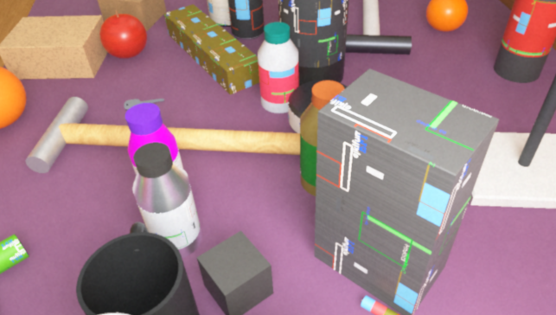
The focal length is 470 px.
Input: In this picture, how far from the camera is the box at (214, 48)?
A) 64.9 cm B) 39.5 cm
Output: A
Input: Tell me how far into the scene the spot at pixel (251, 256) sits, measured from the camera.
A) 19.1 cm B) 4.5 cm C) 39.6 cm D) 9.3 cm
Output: C
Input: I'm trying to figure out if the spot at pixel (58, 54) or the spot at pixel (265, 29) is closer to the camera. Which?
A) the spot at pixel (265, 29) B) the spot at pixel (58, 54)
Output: A
